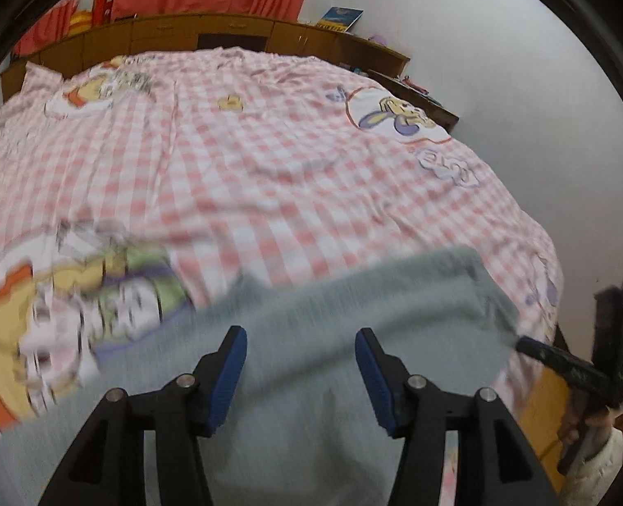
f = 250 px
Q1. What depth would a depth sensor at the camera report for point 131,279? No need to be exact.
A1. ~160mm

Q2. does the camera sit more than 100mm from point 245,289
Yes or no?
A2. yes

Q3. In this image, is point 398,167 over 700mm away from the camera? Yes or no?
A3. no

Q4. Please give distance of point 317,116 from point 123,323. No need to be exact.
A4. ~465mm

